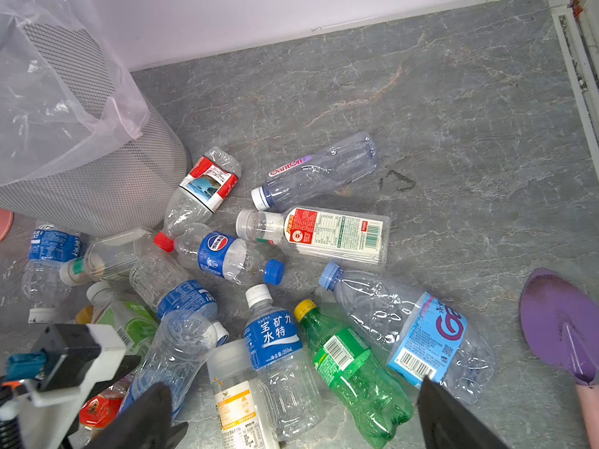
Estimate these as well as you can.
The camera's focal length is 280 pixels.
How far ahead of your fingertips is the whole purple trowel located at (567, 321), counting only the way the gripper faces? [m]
0.157 meters

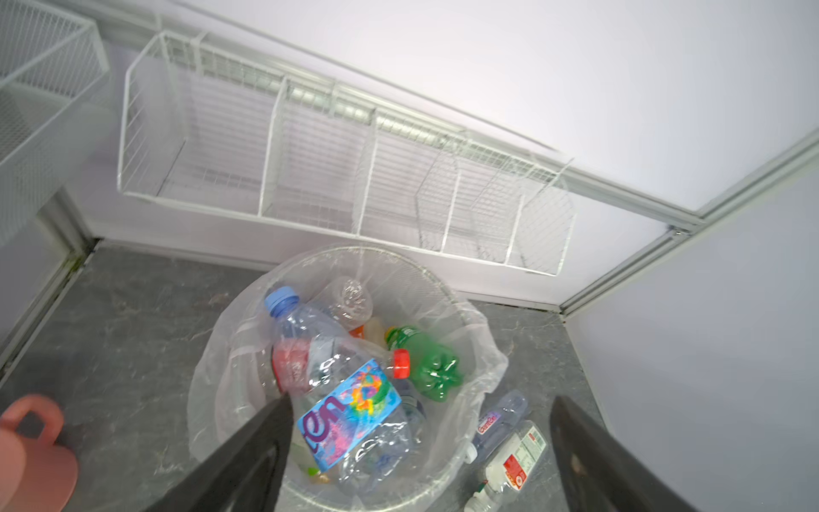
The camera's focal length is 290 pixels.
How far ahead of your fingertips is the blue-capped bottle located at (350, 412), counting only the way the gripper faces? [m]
0.112 meters

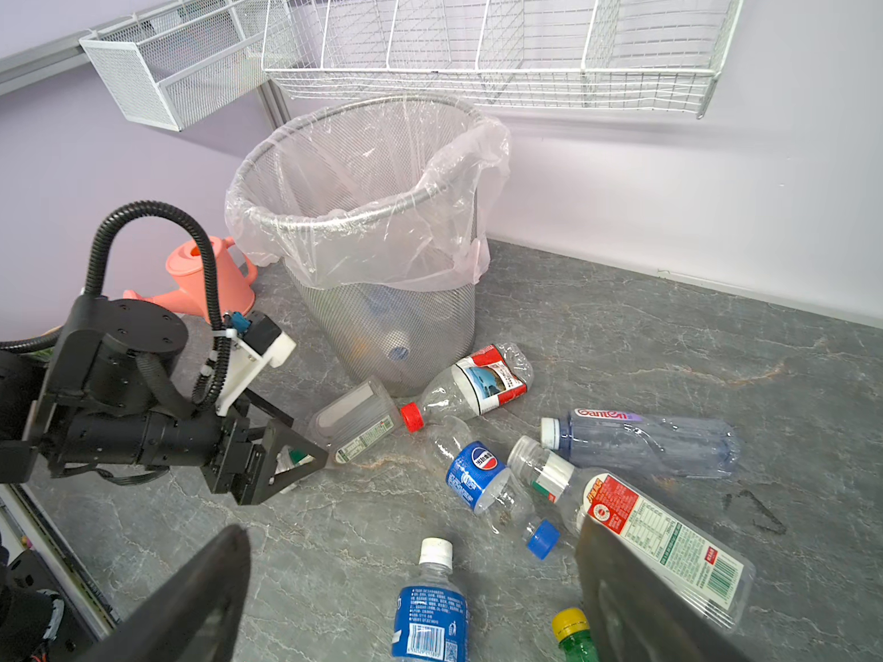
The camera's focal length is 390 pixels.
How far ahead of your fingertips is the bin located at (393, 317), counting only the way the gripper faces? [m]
0.311 meters

